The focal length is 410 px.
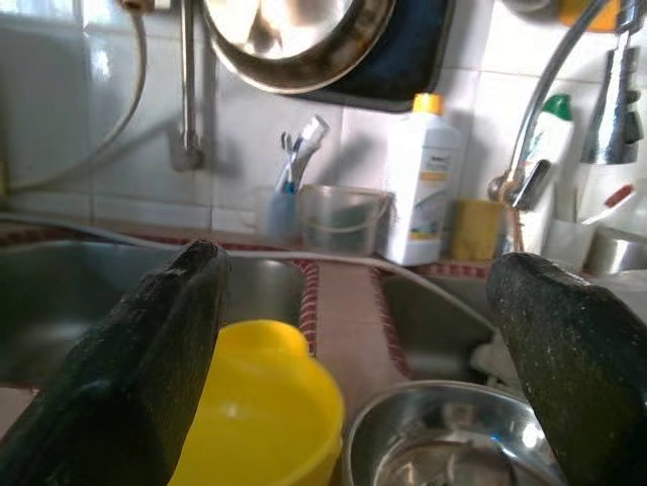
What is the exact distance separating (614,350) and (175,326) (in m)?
0.070

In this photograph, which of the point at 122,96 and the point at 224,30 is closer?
the point at 224,30

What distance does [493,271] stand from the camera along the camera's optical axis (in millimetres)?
103

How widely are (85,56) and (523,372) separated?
68.2 centimetres

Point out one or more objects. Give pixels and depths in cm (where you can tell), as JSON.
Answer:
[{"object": "cup", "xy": [258, 404]}, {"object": "steel bowl", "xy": [445, 447], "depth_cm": 22.3}]

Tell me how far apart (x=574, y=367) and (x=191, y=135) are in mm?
577

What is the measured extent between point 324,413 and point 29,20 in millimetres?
678

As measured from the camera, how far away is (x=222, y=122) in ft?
1.959

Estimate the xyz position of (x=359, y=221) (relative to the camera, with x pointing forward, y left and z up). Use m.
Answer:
(0.523, -0.045, 0.021)

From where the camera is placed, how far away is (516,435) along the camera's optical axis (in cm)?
22.7

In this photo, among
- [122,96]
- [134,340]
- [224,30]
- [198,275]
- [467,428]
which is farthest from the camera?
[122,96]

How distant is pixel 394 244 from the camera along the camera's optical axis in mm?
550

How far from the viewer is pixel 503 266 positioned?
9.8 cm

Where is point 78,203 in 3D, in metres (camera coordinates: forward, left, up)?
(0.627, 0.379, 0.054)

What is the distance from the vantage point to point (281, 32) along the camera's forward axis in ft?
1.640

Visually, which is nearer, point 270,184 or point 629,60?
point 629,60

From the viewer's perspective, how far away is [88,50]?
22.60 inches

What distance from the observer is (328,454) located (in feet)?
0.466
